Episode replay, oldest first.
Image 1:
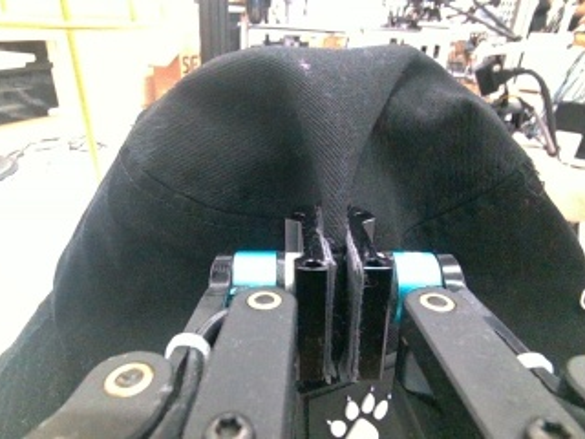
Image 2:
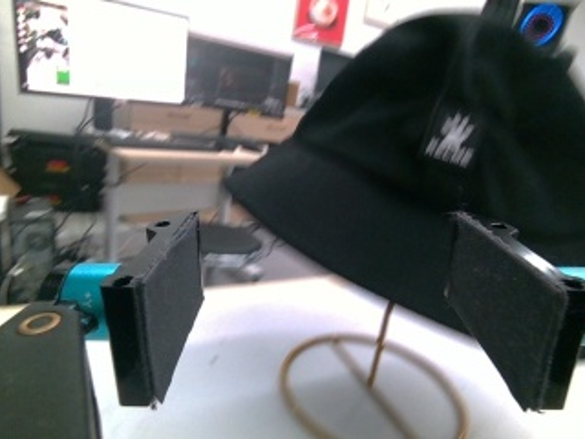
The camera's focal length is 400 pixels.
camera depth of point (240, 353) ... 375 mm
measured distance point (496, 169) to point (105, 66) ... 1638 mm
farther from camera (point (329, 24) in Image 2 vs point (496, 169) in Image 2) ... point (329, 24) in Image 2
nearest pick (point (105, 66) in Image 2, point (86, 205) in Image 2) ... point (105, 66) in Image 2
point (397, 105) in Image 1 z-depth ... 145 mm
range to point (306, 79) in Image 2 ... 3523 mm
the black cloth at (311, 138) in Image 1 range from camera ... 108 mm
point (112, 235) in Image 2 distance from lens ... 1772 mm
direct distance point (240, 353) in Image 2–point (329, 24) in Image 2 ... 3707 mm
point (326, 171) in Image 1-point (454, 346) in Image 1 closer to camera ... point (454, 346) in Image 1
